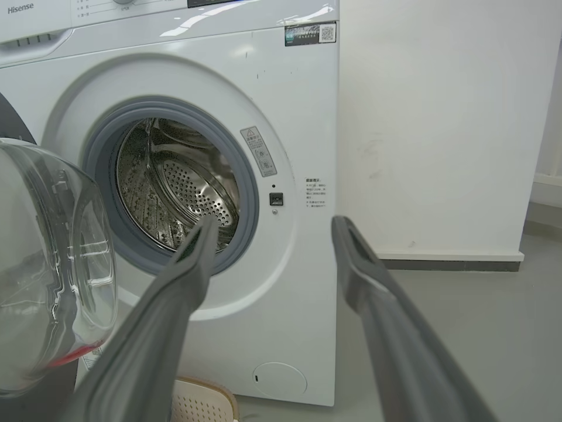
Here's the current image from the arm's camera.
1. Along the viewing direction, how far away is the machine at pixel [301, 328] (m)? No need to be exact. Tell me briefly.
About 0.54 m.
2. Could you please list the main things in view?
In view are a white washing machine with a round clear door, a perforated basket, a white wall, a grey floor and two gripper fingers.
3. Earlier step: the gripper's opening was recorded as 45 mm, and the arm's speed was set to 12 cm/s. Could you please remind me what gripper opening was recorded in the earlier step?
The gripper opening recorded in the earlier step was 45 mm.
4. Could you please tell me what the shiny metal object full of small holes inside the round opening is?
It is the drum of the washing machine.
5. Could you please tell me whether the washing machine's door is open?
Yes, the washing machine's door is open.
